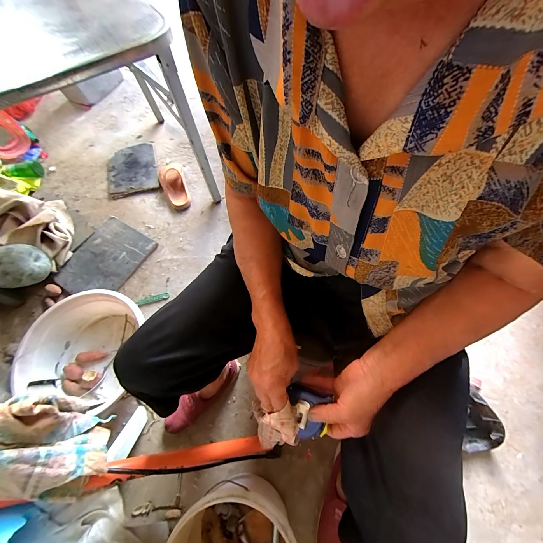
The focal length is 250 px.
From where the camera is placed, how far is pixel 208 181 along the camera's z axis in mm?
891

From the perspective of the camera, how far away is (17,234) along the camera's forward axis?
79.5 cm

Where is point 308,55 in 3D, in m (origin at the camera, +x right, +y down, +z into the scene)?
(0.022, -0.126, 0.145)

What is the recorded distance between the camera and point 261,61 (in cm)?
18.0

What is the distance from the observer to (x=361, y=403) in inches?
11.94

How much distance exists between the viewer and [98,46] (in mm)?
448

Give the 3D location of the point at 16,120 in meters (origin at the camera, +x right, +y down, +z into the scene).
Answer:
(-1.241, -0.734, 1.204)

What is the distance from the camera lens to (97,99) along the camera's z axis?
50.02 inches

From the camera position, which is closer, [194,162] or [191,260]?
[191,260]

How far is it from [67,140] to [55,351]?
104.5 centimetres

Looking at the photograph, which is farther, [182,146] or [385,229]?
[182,146]

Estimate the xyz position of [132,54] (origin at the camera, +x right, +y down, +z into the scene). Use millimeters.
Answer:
(-266, -417, 476)

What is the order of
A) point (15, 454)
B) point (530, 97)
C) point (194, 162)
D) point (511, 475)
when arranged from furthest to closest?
1. point (194, 162)
2. point (511, 475)
3. point (15, 454)
4. point (530, 97)

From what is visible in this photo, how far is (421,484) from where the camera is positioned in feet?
0.874

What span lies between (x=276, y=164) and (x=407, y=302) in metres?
0.232

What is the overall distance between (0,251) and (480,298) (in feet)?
3.717

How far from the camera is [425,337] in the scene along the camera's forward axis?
0.982 ft

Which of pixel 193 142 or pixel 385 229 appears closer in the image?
pixel 385 229

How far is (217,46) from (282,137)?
0.082 metres

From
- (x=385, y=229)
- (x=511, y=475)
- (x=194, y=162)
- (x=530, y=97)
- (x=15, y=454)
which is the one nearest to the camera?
(x=530, y=97)

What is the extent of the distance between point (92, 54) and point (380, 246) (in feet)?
1.956

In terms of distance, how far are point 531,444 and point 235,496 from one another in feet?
2.485

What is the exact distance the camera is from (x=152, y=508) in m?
0.596
